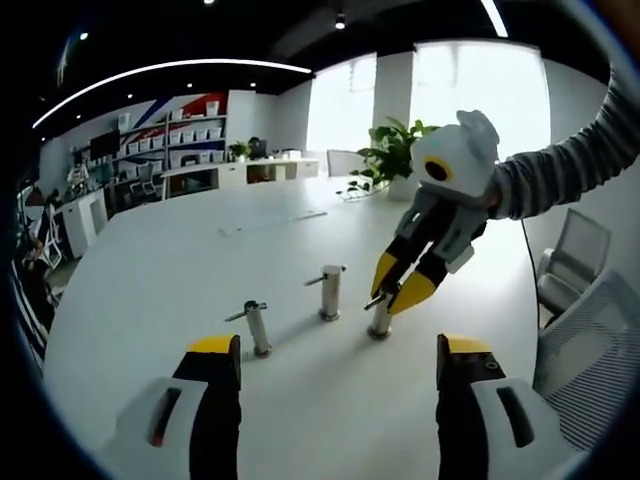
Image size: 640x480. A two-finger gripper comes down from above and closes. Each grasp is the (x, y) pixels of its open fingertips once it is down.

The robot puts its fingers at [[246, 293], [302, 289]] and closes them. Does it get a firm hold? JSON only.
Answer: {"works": false, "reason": "misses"}

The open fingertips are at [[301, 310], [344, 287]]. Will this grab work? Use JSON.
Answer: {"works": true}

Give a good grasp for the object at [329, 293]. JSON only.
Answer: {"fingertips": [[292, 299], [348, 291]]}

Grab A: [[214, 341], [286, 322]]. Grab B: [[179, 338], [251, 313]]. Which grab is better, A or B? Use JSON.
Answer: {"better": "A", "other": "slips"}

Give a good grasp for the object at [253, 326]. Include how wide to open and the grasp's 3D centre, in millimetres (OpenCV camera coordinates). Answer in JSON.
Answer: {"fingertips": [[211, 344], [289, 319]], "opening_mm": 78, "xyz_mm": [-74, 78, 168]}

